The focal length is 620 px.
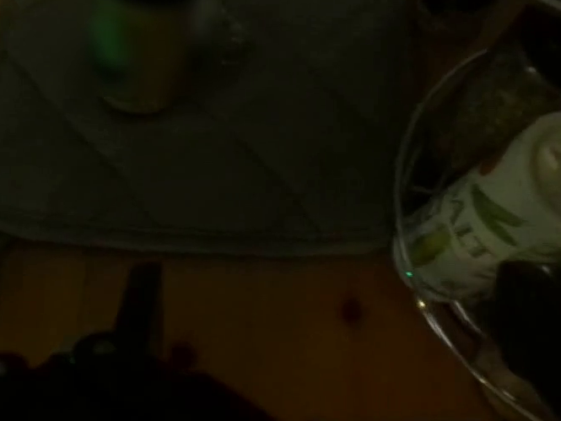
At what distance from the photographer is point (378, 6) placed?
32.1 cm

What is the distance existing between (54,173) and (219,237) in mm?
78

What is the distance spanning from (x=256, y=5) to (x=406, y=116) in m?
0.093

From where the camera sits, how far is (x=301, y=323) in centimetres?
26.4

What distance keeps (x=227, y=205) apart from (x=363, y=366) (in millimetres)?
88

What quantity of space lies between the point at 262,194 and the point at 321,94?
5.9 centimetres

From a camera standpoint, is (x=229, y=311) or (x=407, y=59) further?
(x=407, y=59)

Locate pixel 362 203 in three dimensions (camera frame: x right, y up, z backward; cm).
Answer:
(3.6, 0.3, -28.0)

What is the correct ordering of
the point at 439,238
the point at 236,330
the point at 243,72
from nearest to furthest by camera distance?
the point at 439,238, the point at 236,330, the point at 243,72

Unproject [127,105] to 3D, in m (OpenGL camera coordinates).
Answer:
(-0.067, 0.046, -0.266)

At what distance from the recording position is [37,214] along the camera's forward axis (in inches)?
10.03

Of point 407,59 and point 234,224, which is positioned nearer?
point 234,224

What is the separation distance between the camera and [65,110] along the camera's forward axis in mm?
273

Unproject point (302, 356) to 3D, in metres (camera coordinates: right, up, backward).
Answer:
(0.009, -0.060, -0.259)

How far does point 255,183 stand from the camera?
0.903 ft

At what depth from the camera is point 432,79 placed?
31.3 cm

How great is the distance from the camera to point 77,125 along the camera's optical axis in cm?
27.2

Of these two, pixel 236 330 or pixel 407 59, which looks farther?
pixel 407 59

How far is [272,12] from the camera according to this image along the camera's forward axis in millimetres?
310

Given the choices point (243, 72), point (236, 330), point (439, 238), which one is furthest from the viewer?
point (243, 72)

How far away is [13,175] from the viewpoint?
0.259 m

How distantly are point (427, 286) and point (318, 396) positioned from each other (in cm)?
6.2
